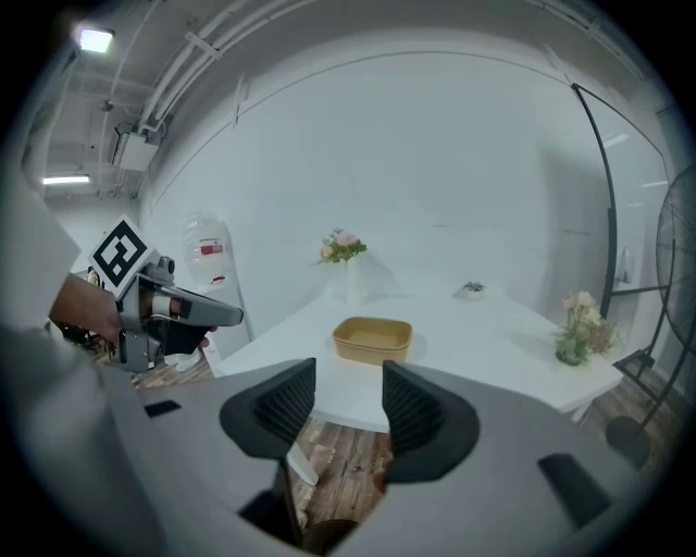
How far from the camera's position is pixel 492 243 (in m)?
0.569

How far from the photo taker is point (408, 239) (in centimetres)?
67.8

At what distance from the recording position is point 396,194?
654 millimetres

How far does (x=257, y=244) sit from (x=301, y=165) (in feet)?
1.734

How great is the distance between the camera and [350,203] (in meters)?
0.719

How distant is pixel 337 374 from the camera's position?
0.289 m

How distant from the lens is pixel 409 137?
58.1cm

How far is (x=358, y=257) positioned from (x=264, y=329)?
2.863 feet

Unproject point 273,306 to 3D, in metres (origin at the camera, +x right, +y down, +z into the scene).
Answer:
(-0.491, 0.179, 0.973)

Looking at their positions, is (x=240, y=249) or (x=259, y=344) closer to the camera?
(x=259, y=344)

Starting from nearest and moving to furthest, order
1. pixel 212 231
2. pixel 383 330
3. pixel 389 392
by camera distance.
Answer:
pixel 389 392
pixel 383 330
pixel 212 231

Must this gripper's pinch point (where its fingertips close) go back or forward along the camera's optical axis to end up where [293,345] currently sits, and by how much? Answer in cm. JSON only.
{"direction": "forward", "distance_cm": 29.0}

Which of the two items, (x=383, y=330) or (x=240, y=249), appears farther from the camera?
(x=240, y=249)

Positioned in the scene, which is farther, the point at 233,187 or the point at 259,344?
the point at 233,187

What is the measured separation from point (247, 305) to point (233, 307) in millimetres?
1059

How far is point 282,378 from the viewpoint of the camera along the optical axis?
2.99 inches

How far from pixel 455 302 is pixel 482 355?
0.339m

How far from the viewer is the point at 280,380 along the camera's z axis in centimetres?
7.3

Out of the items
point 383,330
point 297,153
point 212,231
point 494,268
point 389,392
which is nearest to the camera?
point 389,392

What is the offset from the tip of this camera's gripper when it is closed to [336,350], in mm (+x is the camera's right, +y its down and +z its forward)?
(-28, 119, 262)

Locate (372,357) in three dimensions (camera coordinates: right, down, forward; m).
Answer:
(0.041, 0.155, 0.301)

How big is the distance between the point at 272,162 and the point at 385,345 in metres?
1.085

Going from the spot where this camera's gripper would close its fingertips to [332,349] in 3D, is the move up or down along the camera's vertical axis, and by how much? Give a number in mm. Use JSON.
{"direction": "down", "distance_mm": 119}

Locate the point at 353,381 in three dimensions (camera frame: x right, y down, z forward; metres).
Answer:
(0.005, 0.188, 0.270)

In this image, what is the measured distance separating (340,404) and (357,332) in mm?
206

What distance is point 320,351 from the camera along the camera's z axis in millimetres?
367

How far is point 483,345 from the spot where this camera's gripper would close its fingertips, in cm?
39.5
